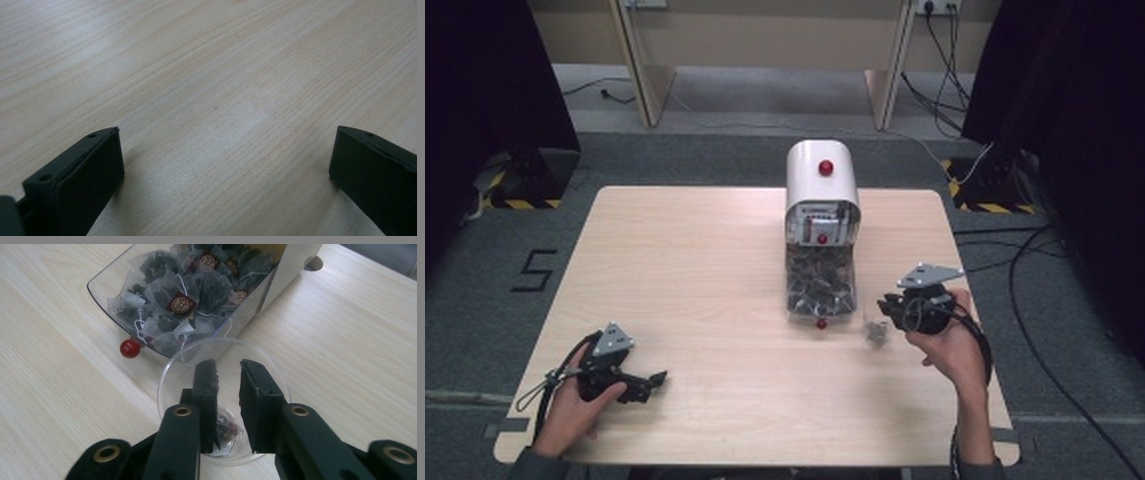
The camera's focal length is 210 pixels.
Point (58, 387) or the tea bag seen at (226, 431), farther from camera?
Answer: point (58, 387)
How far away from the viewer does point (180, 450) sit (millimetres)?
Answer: 54 millimeters
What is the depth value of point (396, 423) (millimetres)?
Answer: 211 millimeters
